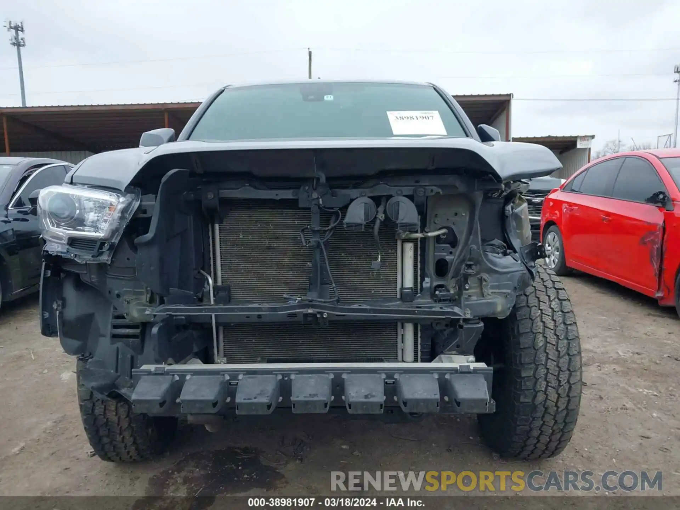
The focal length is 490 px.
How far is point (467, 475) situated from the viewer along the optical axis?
7.76ft

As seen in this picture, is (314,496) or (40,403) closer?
(314,496)

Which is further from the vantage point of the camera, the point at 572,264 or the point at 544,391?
the point at 572,264

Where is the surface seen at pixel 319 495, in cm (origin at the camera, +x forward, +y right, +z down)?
(221, -9, 110)

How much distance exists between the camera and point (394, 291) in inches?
84.9

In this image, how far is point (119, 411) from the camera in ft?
7.53

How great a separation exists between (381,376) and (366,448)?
959 millimetres

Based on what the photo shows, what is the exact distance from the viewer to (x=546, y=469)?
240cm

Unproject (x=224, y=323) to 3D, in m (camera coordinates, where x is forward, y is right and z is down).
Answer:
(2.03, -0.48, 0.29)

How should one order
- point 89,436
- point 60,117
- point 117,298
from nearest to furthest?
point 117,298
point 89,436
point 60,117

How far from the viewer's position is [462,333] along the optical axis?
2.02 metres

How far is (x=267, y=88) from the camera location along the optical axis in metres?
3.23

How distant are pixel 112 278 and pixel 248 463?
1.19 meters

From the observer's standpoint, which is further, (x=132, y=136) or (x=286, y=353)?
(x=132, y=136)

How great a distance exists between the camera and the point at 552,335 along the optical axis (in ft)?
7.06

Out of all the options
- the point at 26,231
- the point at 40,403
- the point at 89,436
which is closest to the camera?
the point at 89,436

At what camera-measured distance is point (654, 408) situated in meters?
2.99

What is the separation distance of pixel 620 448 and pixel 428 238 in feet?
5.32

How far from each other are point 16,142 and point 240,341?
19.1 metres

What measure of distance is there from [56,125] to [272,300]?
16704 mm

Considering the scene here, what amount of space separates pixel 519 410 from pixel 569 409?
0.23 meters

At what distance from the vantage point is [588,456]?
250cm

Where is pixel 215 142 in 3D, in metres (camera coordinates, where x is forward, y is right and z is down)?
(2.06, -0.53, -0.48)
